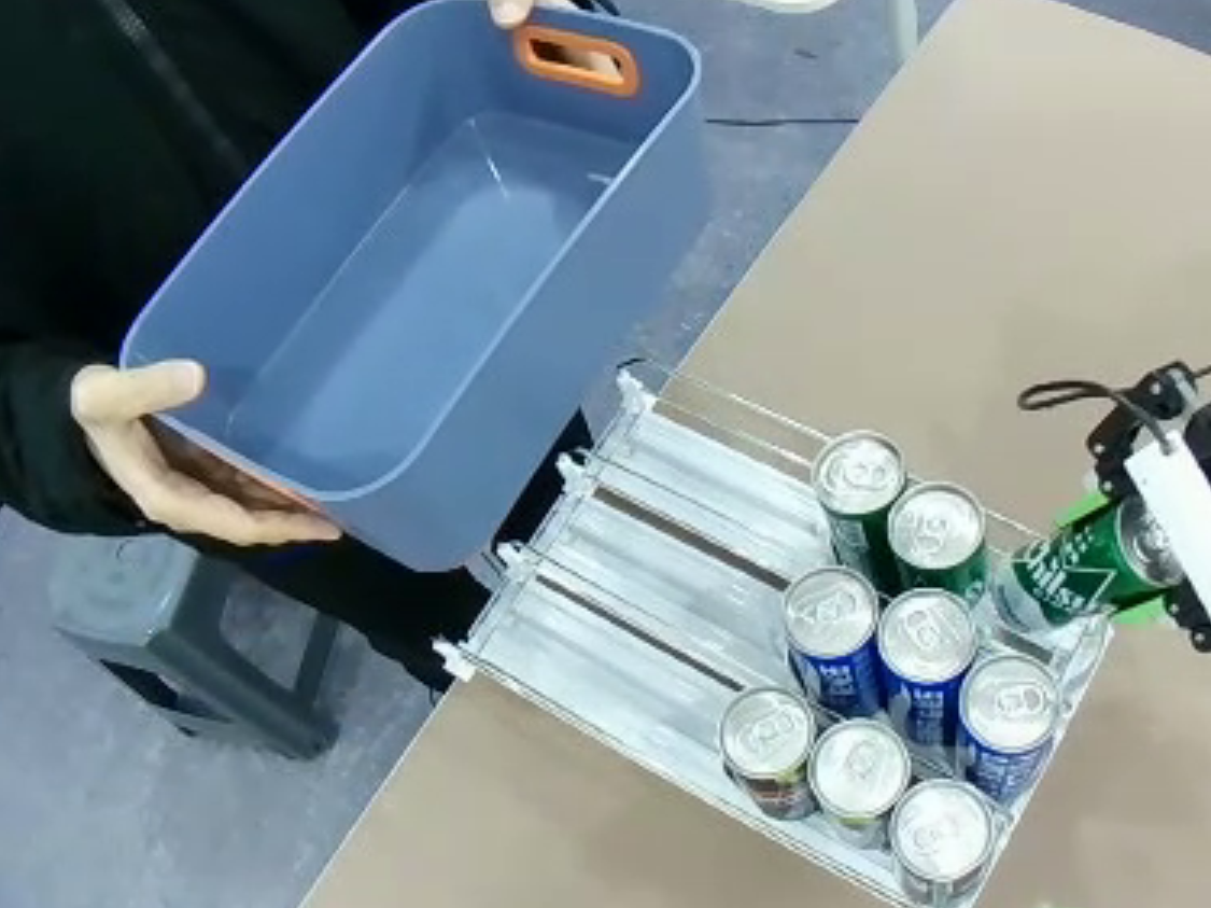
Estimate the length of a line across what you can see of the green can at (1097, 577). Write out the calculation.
Real size ≈ 5.0 cm
Edge pixels: (1070, 523), (1113, 610)
Apparent size = √((1113 - 1070)² + (610 - 523)²) = 97 px
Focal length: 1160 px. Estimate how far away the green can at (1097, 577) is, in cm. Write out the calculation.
Depth = focal length · real size / apparent size = 1160 · 5.0 / 97 = 59.8 cm
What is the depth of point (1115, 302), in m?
0.80
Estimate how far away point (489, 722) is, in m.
0.76
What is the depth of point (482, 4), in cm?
57.4
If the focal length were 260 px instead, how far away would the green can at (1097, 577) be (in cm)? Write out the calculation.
Depth = focal length · real size / apparent size = 260 · 5.0 / 97 = 13.4 cm
